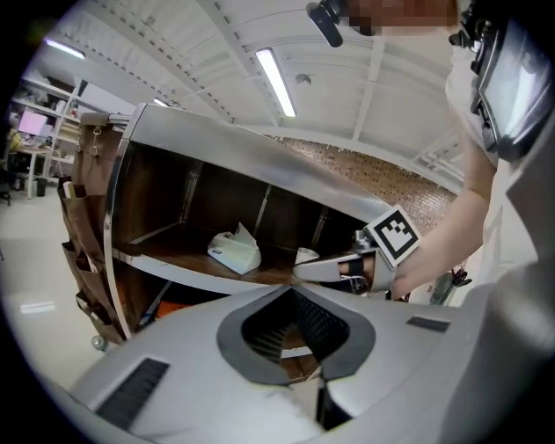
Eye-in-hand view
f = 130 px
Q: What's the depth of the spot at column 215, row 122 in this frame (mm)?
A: I'd estimate 171 mm.
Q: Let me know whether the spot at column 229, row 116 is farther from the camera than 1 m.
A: Yes
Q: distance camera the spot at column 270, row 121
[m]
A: It's 2.146 m away.
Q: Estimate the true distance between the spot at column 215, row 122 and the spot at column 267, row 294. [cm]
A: They're about 24.4 cm apart.
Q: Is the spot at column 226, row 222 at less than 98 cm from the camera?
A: Yes
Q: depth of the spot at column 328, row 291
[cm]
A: It's 9.5 cm away.
